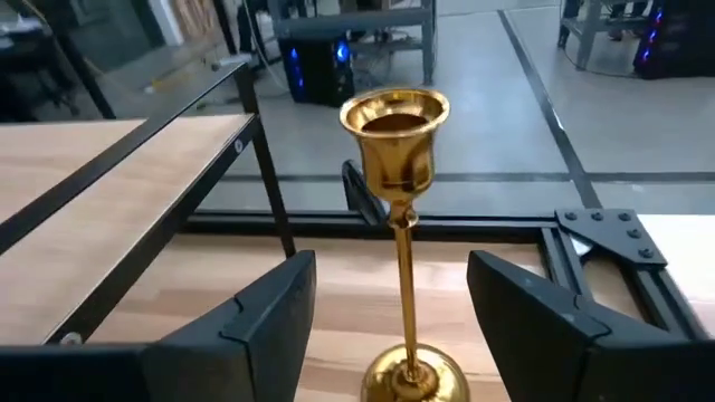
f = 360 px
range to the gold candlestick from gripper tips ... 5cm.
